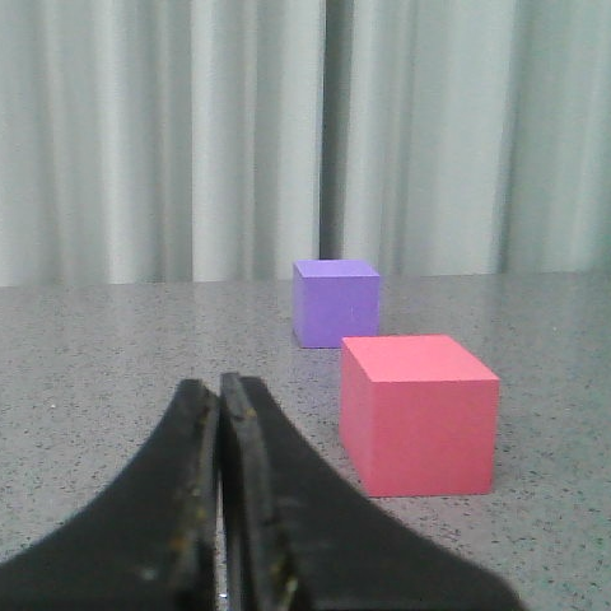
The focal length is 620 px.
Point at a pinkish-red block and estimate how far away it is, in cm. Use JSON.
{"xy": [418, 395], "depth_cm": 29.1}
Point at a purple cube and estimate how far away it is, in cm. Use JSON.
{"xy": [336, 293], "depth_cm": 49.1}
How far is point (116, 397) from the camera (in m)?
0.418
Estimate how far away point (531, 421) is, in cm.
37.8
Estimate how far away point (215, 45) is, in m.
0.656
